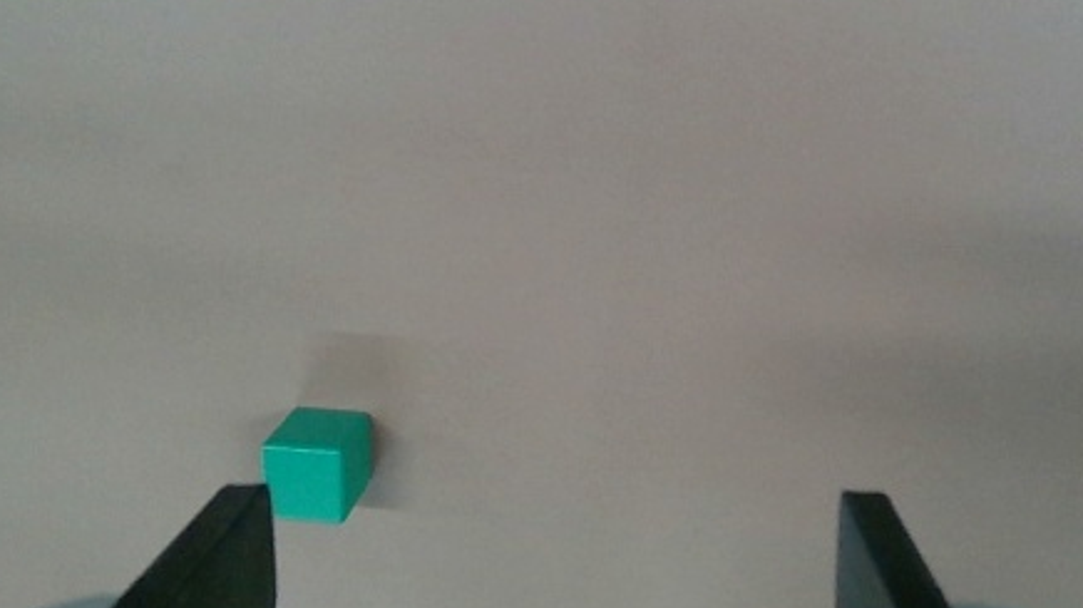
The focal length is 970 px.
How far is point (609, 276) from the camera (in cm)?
57.9
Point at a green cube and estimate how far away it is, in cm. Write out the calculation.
Position in the image: (321, 447)
Edges: (316, 408), (316, 519)
Apparent span = 519 - 408 = 111 px
Real span: about 6.7 cm
Distance = focal length * real span / apparent span = 970 * 6.7 / 111 = 58.5 cm
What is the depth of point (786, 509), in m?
0.60
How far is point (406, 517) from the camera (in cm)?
62.3
